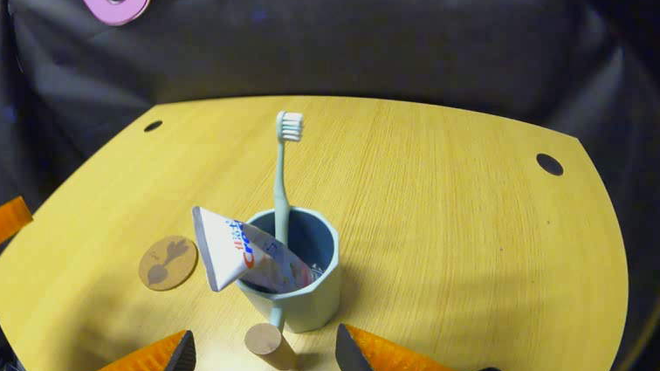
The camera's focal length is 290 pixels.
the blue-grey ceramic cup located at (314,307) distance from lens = 17.8 cm
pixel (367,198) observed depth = 34.0 cm
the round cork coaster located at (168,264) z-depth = 28.4 cm
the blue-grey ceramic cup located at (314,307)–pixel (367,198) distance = 18.8 cm
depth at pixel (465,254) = 26.3 cm
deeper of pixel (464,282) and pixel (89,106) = pixel (89,106)
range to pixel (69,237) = 32.9 cm
